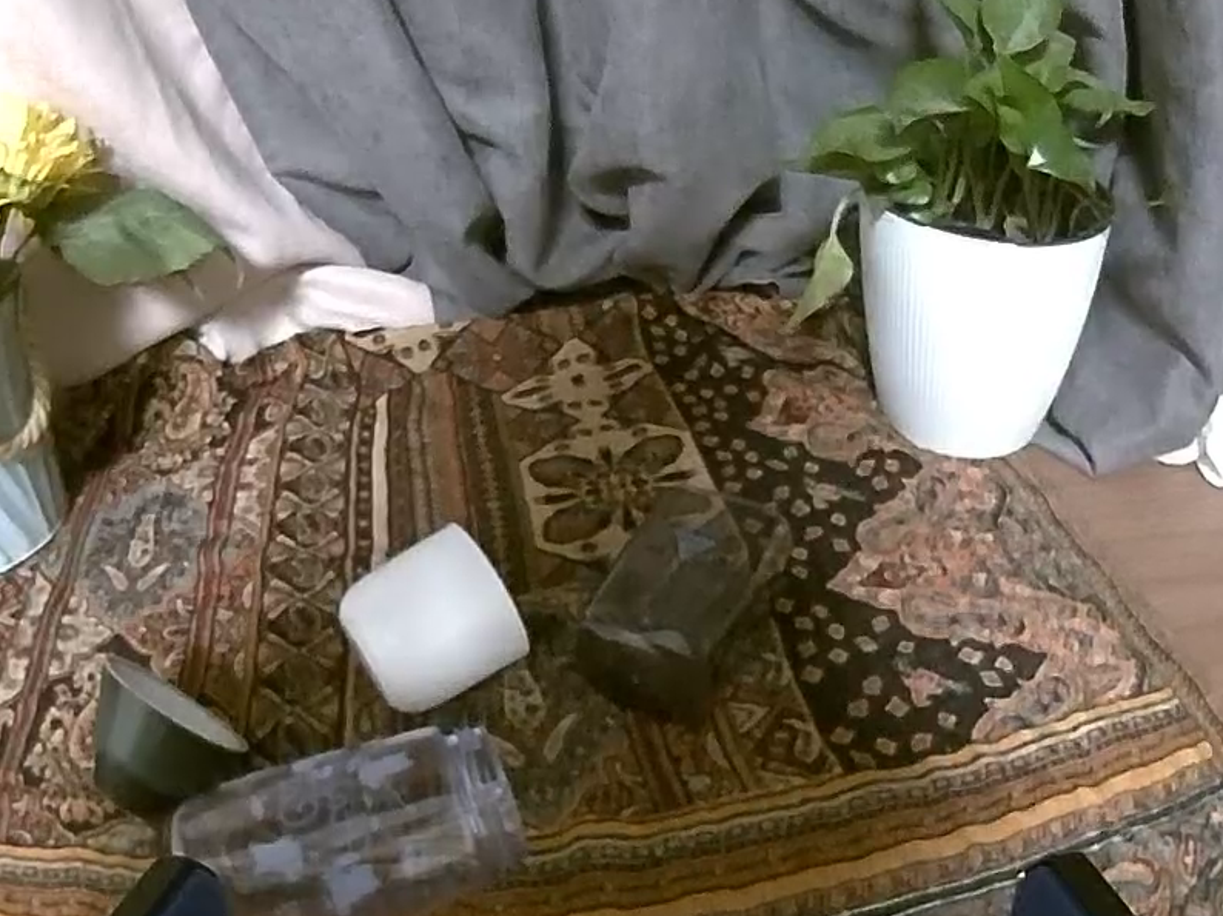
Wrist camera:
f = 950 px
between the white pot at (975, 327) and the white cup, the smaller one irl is the white cup.
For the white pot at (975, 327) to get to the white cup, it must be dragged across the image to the left.
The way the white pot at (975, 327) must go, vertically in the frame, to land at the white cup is down.
